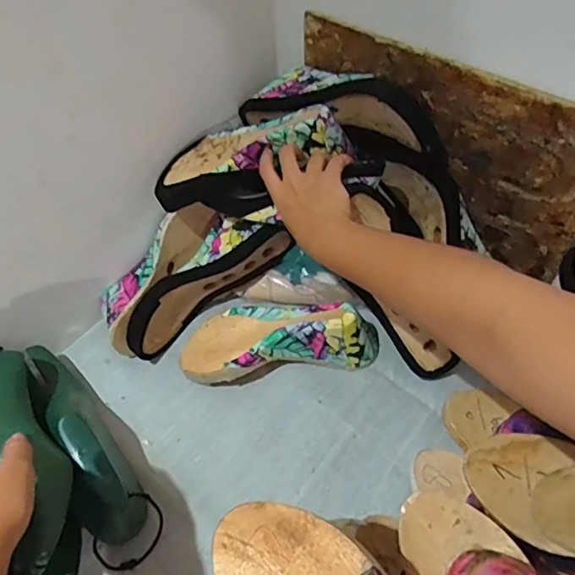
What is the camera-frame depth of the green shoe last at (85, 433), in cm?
54.0
